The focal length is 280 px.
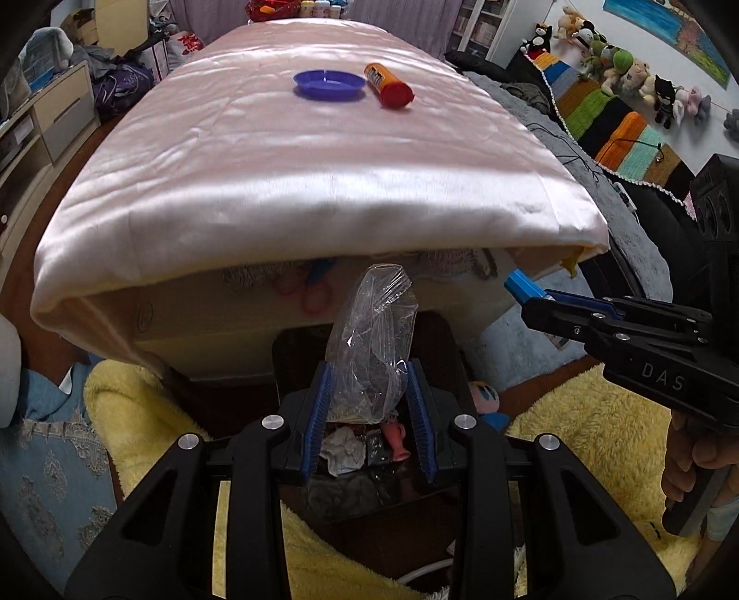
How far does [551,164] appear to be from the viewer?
0.863ft

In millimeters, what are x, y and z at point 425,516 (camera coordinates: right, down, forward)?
(97, 384, 383)

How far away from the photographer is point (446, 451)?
66mm

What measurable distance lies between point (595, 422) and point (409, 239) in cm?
29.4

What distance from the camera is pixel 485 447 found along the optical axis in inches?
2.50

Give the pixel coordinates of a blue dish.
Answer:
(328, 83)

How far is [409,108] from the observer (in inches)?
9.67

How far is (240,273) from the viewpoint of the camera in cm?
25.1

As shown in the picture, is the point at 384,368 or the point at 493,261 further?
the point at 493,261

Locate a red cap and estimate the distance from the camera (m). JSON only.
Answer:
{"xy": [397, 96], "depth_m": 0.226}

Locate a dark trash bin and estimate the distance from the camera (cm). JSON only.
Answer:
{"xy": [444, 337], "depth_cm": 30.8}

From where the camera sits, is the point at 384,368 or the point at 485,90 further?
the point at 485,90

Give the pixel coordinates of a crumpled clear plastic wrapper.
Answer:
(372, 342)

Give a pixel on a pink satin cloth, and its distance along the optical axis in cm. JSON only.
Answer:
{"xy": [301, 184], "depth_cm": 15.0}

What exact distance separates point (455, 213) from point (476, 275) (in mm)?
200

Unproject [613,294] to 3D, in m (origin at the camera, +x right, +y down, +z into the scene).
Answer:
(0.779, -0.010, 0.662)

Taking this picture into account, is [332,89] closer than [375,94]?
Yes

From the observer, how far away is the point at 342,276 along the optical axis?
314 millimetres

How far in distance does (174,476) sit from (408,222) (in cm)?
16.5

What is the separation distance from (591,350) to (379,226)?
13.0cm

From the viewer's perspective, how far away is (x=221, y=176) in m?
0.14

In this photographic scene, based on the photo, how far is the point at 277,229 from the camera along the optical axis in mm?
145
